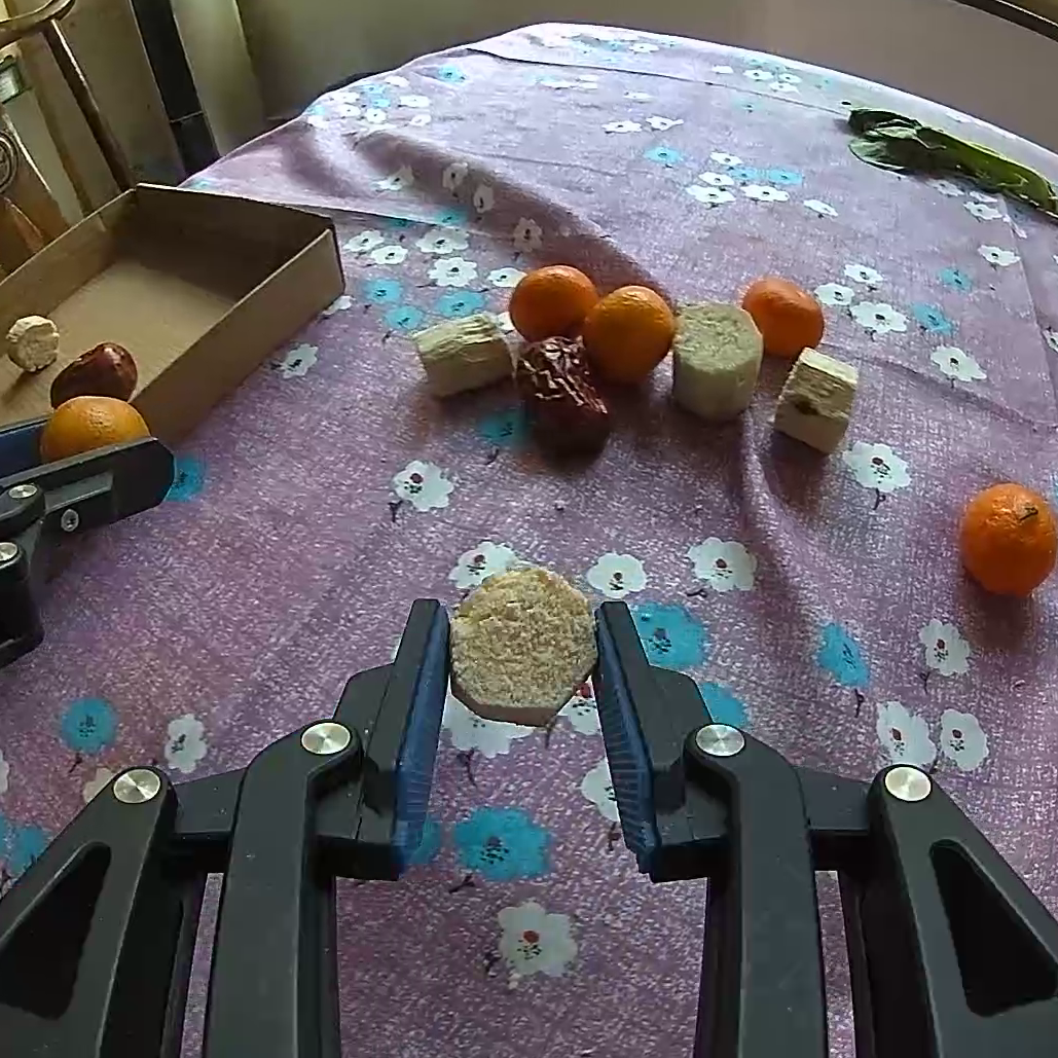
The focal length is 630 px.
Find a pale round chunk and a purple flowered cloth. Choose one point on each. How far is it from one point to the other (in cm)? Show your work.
Pale round chunk: at (524, 637), depth ≈ 11.3 cm
Purple flowered cloth: at (822, 606), depth ≈ 15.7 cm
Gap across the image ≈ 8.4 cm
Depth gap = 15.7 − 11.3 = 4.4 cm
Total distance = √(gap across the image² + depth gap²) = √(8.4² + 4.4²) = 9.5 cm
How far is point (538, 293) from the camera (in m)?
0.233
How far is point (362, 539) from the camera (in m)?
0.200
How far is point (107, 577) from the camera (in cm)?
19.7
